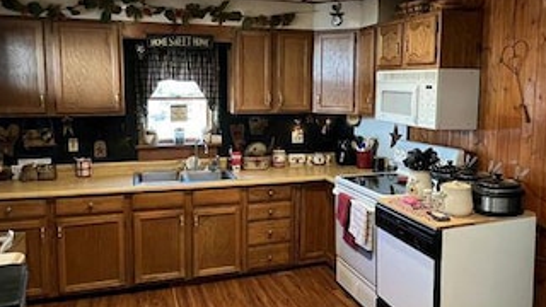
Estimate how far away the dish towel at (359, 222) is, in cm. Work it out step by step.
Edge pixels: (362, 202), (360, 247)
Physical size ≈ 32.7 cm
Apparent size = √((362 - 360)² + (247 - 202)²) = 45 px
Focal length ≈ 450 px
Depth = focal length × physical size / apparent size = 450 × 32.7 / 45 = 327.0 cm
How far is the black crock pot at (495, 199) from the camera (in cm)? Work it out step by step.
Edge pixels: (472, 195), (525, 195)
Physical size ≈ 30.4 cm
Apparent size = 525 - 472 = 53 px
Depth = focal length × physical size / apparent size = 450 × 30.4 / 53 = 258.1 cm
